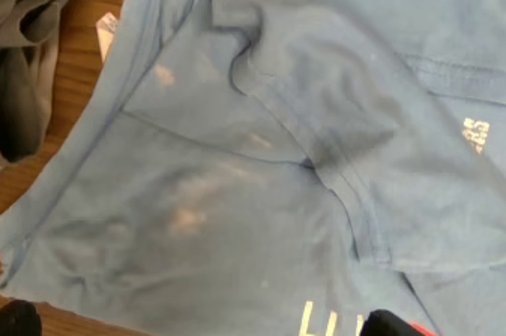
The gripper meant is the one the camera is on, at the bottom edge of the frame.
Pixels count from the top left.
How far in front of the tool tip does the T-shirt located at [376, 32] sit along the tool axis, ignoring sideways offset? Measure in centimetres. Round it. Roughly 17 cm.
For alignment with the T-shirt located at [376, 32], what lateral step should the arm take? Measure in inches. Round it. Right: 3 in.
